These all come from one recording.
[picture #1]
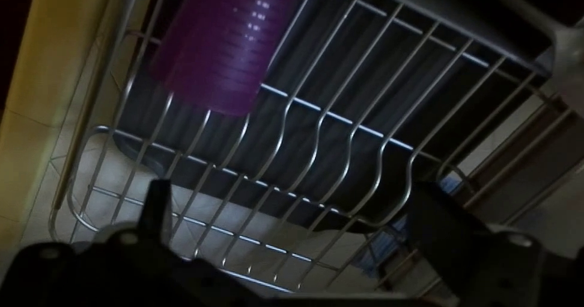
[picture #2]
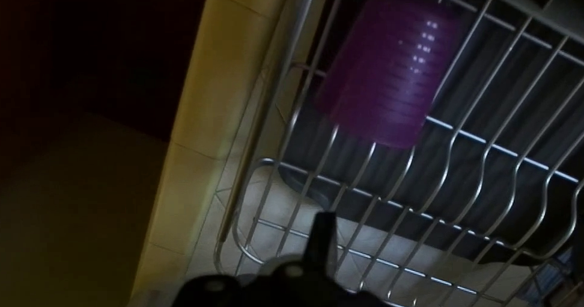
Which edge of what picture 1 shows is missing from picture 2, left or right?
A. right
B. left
A
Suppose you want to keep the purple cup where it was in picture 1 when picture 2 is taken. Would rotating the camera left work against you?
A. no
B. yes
B
